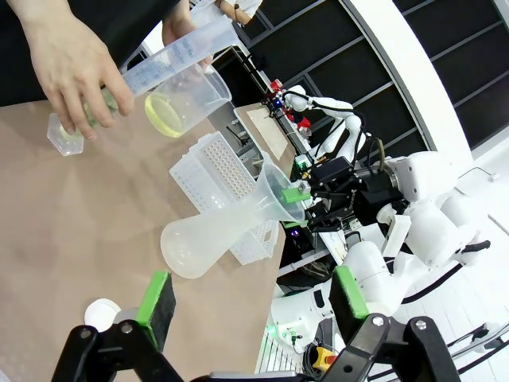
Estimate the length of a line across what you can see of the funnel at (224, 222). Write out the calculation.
Real size ≈ 20.7 cm
Opposite edges: (164, 256), (282, 192)
Size in the image = √((282 - 164)² + (256 - 192)²) = 134 px
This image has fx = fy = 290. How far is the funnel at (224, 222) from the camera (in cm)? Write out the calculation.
Depth = focal length × real size / size in the image = 290 × 20.7 / 134 = 44.8 cm
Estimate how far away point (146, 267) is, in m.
0.39
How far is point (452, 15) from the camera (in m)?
3.00
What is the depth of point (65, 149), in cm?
33.4
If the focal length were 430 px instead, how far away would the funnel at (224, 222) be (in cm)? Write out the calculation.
Depth = focal length × real size / size in the image = 430 × 20.7 / 134 = 66.4 cm
